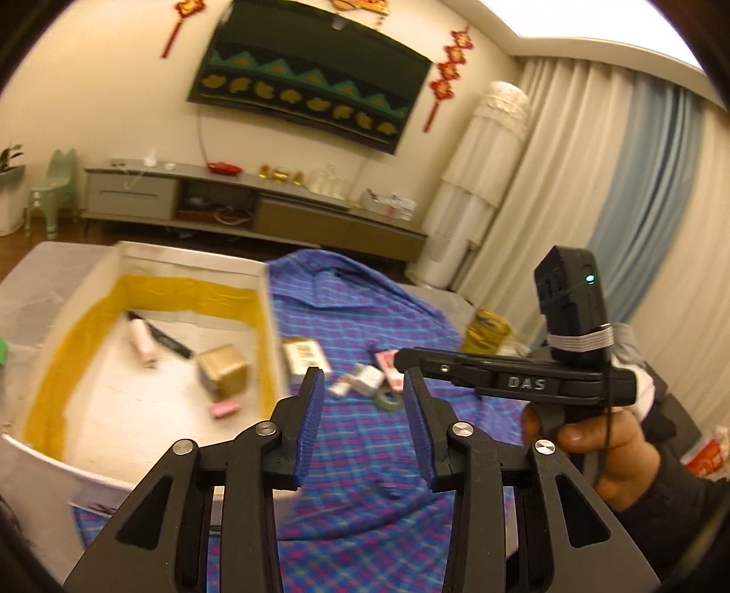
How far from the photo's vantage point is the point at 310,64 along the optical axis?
118.6 centimetres

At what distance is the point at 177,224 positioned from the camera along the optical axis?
1.27 meters

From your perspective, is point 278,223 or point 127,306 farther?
point 278,223

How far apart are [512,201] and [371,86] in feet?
4.18

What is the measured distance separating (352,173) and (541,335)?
1.77 metres

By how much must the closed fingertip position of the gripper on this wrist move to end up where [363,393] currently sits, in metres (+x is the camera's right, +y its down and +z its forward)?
(0.005, 0.095, 0.258)

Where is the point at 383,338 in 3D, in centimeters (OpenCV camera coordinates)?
(4.3, 6.8, 53.3)

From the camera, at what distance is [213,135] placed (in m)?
1.32

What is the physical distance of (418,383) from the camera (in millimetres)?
107

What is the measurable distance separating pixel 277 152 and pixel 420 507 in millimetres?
1863

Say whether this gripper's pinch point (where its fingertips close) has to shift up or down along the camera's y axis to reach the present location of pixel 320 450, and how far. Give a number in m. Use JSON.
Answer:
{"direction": "down", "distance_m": 0.134}

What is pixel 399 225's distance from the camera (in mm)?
1856

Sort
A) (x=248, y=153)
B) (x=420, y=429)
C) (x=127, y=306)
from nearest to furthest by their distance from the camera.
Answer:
(x=420, y=429) < (x=127, y=306) < (x=248, y=153)

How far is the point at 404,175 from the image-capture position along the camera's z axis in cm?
197.1

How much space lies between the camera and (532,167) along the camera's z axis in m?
1.61

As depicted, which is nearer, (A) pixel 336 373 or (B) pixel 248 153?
(A) pixel 336 373

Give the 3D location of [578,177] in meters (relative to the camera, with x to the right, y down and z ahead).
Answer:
(1.466, -0.841, 1.330)

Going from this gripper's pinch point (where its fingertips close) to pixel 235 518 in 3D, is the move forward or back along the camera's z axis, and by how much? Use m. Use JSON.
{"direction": "back", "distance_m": 0.086}

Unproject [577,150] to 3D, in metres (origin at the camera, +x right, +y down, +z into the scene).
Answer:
(1.494, -1.049, 1.287)

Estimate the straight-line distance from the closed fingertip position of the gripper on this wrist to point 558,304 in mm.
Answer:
151

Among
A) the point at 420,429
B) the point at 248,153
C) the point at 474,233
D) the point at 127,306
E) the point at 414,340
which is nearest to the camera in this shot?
the point at 420,429

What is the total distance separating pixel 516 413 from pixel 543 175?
1.86 metres

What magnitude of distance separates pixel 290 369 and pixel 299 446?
29.6 cm

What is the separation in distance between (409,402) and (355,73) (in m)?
1.88

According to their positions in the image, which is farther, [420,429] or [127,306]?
[127,306]

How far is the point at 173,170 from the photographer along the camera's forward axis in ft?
3.77

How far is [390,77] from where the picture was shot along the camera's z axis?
138.0cm
